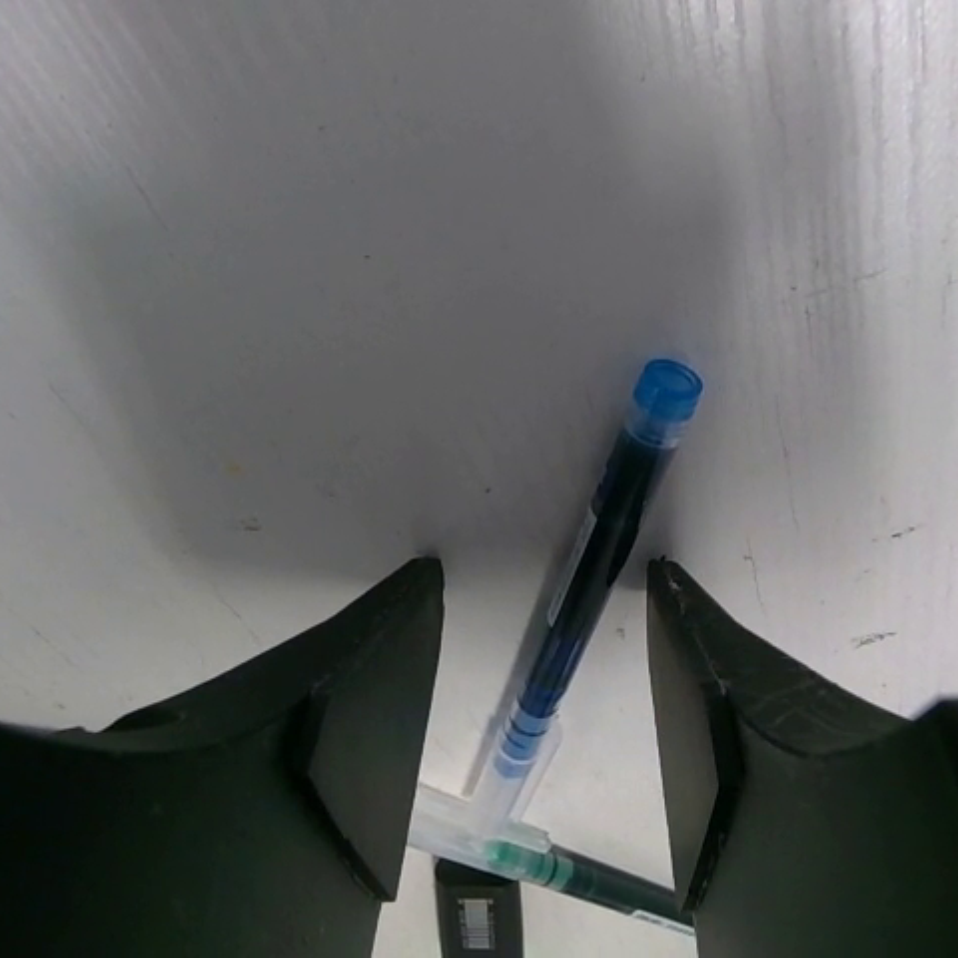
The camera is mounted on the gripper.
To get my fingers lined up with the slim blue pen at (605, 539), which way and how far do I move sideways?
0.5 inches to the right.

